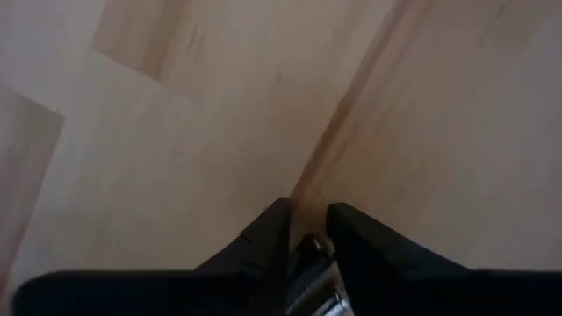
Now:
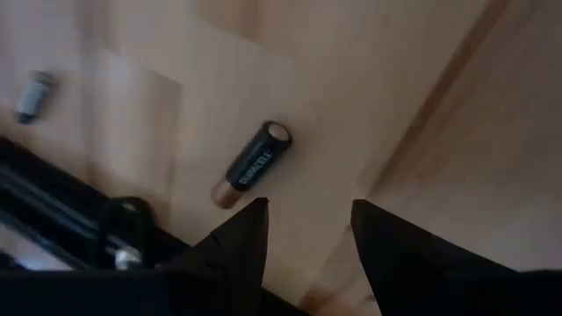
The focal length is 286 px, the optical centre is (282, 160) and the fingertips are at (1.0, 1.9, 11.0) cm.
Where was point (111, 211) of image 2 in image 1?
out of view
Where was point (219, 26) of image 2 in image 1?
[121, 62]
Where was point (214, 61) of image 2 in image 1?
[110, 98]
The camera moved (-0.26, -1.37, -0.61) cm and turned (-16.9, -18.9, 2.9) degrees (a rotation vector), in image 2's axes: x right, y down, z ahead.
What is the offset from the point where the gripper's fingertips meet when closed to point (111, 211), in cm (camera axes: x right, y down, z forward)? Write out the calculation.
In image 1: out of view, so can't triangulate
Estimated depth ~ 17.1 cm
Right of the camera = (x - centre x) * depth / focal length = (111 - 282) * 17.1 / 286 = -10.2 cm
Down from the camera = (y - centre y) * depth / focal length = (211 - 160) * 17.1 / 286 = 3.0 cm
From the fingertips = (right, down, depth) - fingertips = (-10.2, 3.0, 17.1) - (1.0, 1.9, 11.0) = (-11.2, 1.1, 6.1) cm
Between the fingers? no
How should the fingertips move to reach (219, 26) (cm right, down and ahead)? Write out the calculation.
In image 1: (121, 62)
Lens distortion: small
With the camera's turn undone = (121, 62) rotated by (16.9, 18.9, -2.9) degrees = (209, -19)
Disparity in y = -19 - 26 = -45 px
Pixels from centre = -19 - 160 = -179 px
Depth = (focal length * move down - pixels from centre * move ahead) / disparity = (286 * (-1.37) - (-179) * (-0.61)) / (-45) = (-391.82 - 109.19) / (-45) = -501.01 / (-45) = 11.1 cm
Right of the camera = (x - centre x) * depth / focal length = (219 - 282) * 11.1 / 286 = -2.4 cm
Down from the camera = (y - centre y) * depth / focal length = (26 - 160) * 11.1 / 286 = -5.2 cm
From the fingertips = (right, down, depth) - fingertips = (-2.4, -5.2, 11.1) - (1.0, 1.9, 11.0) = (-3.4, -7.1, 0.1) cm
Between the fingers? no
